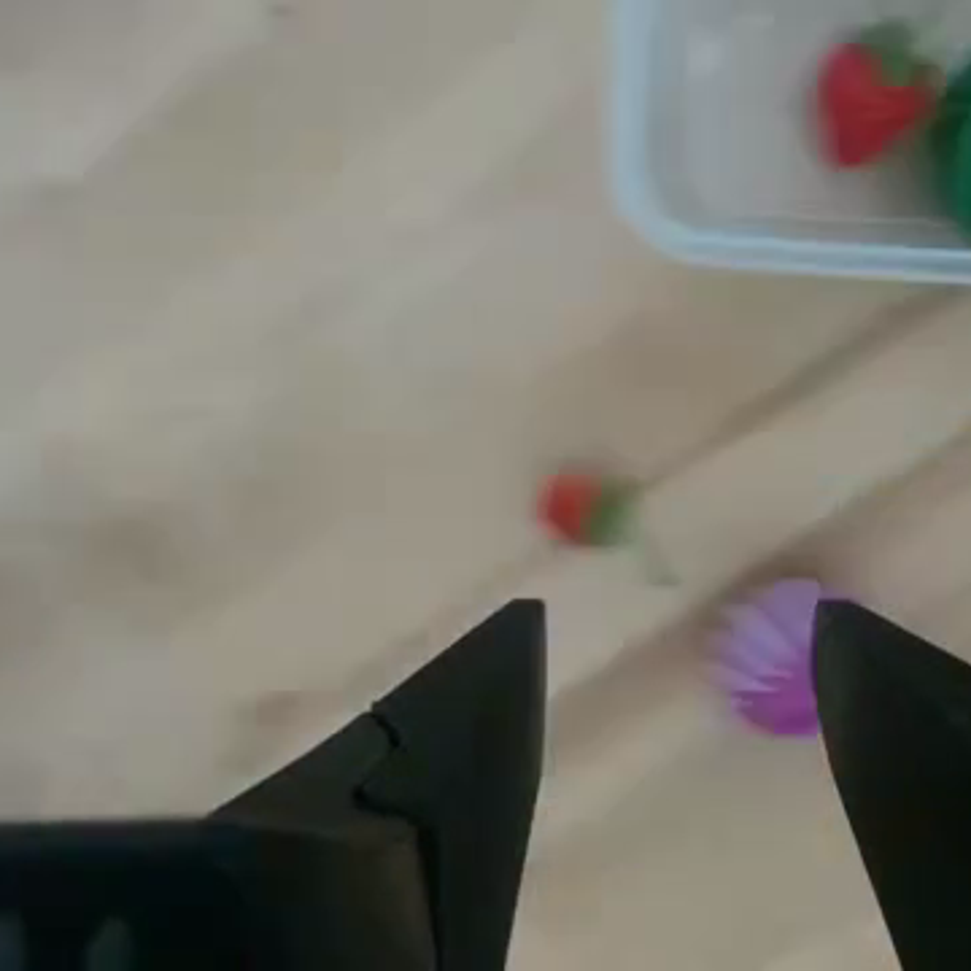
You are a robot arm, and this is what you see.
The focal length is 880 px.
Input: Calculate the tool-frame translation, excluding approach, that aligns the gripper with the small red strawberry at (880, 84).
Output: Right by 0.069 meters; up by 0.081 meters.
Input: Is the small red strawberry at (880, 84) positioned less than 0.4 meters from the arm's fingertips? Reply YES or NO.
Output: YES.
